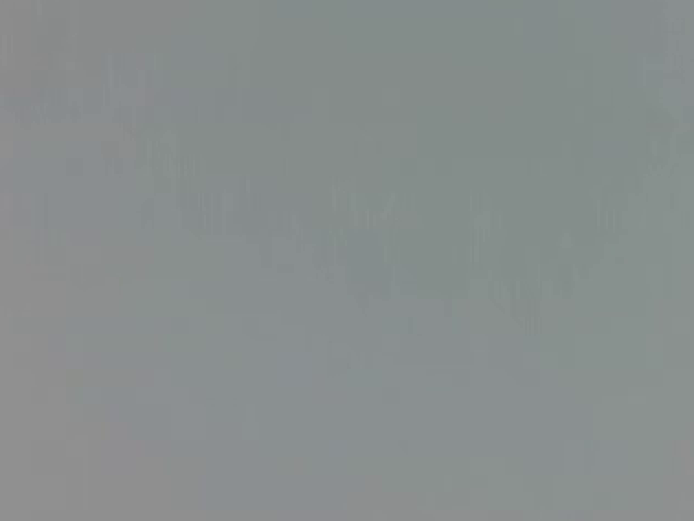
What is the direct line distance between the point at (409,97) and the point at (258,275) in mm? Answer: approximately 63mm
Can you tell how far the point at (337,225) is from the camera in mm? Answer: approximately 357mm
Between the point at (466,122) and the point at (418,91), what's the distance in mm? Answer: approximately 15mm
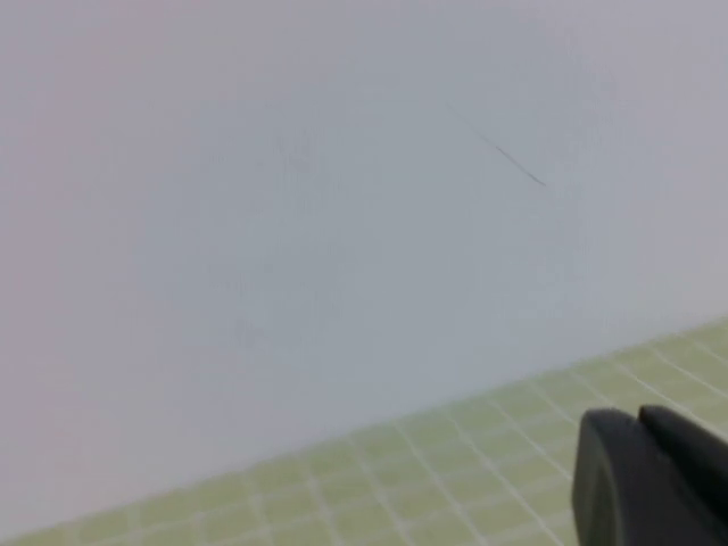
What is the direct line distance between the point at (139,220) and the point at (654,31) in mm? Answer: approximately 395mm
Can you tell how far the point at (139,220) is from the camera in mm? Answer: approximately 449mm
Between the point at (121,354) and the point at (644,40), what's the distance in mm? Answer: approximately 443mm
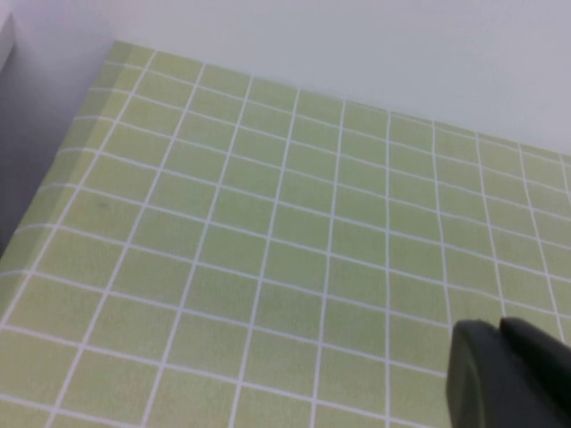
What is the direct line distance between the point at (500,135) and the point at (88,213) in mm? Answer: approximately 515mm
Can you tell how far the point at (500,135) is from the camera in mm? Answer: approximately 700mm
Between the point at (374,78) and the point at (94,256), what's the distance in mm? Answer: approximately 394mm
